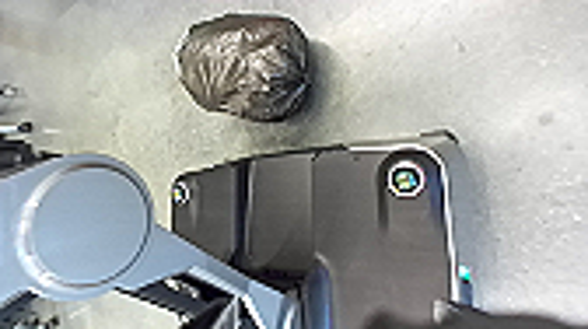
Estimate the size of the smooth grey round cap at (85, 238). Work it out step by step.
Actual size ≈ 10.3 cm
Opposite edges: (85, 169), (85, 285)
Apparent size = 285 - 169 = 116 px
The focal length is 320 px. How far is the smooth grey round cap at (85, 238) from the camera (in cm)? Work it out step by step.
Depth = focal length * actual size / apparent size = 320 * 10.3 / 116 = 28.4 cm
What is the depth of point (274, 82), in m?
0.716
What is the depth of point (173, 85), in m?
1.176
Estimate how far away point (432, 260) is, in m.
0.451
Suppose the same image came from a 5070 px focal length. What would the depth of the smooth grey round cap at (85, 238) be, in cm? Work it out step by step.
Depth = focal length * actual size / apparent size = 5070 * 10.3 / 116 = 450.2 cm
